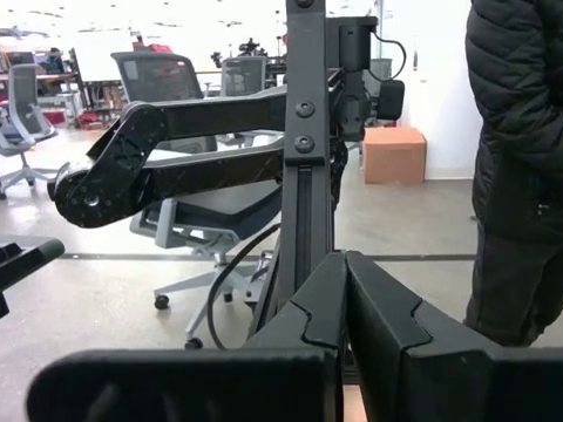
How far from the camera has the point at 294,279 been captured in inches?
6.99

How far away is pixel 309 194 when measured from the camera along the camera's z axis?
190mm

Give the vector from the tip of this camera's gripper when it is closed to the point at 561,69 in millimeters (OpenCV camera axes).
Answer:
(423, -243, 453)

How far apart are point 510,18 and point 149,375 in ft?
2.264

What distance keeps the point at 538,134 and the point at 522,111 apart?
4.5 centimetres

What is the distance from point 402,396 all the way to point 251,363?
3.6 cm

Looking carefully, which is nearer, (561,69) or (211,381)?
(211,381)

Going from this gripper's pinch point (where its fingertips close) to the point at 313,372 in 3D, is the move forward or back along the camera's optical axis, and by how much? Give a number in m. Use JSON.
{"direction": "back", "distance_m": 0.074}

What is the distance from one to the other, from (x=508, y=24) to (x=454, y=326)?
2.133 ft

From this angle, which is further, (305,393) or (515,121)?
(515,121)

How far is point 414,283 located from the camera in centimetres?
170.9

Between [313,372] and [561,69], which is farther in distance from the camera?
[561,69]

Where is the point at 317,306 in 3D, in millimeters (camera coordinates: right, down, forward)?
(7, 18, 71)

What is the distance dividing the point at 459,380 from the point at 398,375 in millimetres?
22

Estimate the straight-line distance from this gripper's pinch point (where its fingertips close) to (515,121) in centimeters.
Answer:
61.1

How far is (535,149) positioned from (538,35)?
0.566ft

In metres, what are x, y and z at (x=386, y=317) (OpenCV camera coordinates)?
(0.019, 0.019, 0.067)

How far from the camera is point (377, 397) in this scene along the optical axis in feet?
0.241

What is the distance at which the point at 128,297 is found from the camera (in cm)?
172.8

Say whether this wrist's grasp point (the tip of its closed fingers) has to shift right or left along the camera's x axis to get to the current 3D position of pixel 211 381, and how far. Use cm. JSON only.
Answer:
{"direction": "left", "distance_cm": 2.6}

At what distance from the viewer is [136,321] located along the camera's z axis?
5.124 feet

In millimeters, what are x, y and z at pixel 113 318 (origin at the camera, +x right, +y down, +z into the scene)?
(-676, 435, 1595)

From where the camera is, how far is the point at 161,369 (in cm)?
3.5

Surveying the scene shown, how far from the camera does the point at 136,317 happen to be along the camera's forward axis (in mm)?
1586

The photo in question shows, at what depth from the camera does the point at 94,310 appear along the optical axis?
166.3cm
